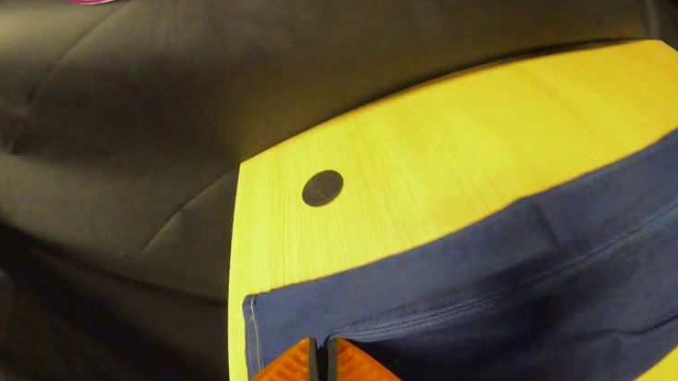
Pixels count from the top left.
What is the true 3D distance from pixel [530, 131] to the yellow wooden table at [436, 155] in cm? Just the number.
11.7

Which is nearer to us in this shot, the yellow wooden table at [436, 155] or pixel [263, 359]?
pixel [263, 359]

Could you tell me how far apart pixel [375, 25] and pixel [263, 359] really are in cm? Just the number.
41.8

